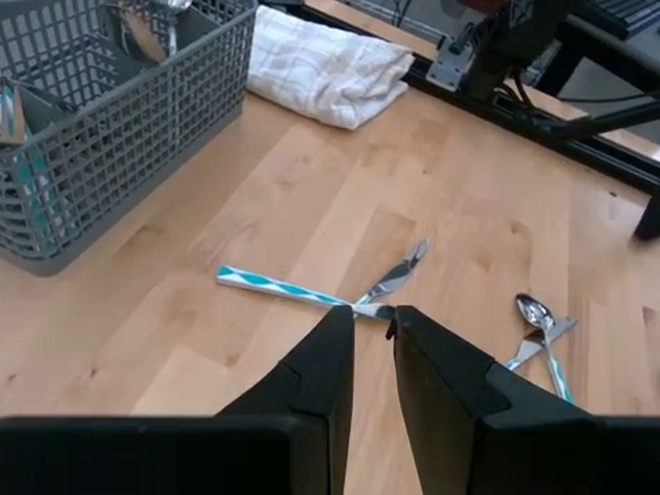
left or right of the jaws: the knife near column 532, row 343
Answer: right
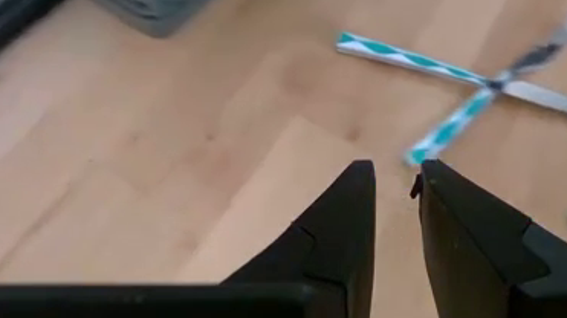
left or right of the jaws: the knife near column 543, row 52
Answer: right
